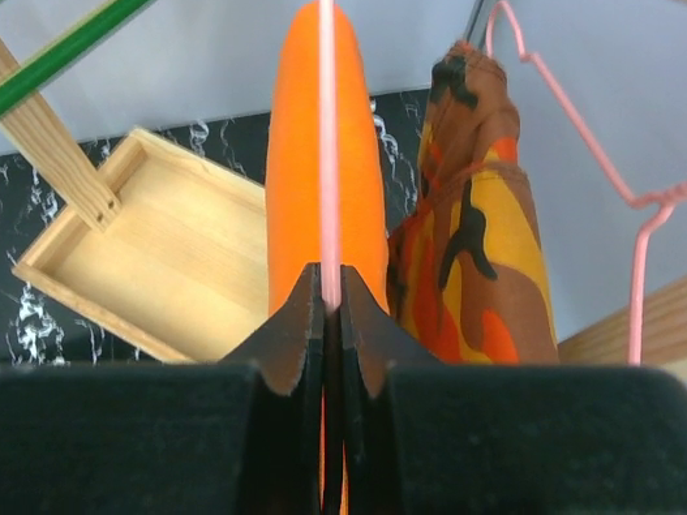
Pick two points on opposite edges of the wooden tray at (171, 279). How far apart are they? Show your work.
Real span ≈ 23.6 cm
Edge pixels: (115, 334), (213, 165)
Apparent span = √((213 - 115)² + (334 - 165)²) = 195 px
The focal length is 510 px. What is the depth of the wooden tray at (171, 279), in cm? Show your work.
Distance = focal length · real span / apparent span = 510 · 23.6 / 195 = 61.7 cm
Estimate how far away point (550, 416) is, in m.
0.031
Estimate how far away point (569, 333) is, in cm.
62.6
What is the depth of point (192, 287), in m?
0.636
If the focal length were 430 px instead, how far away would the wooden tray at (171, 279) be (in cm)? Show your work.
Distance = focal length · real span / apparent span = 430 · 23.6 / 195 = 52.0 cm
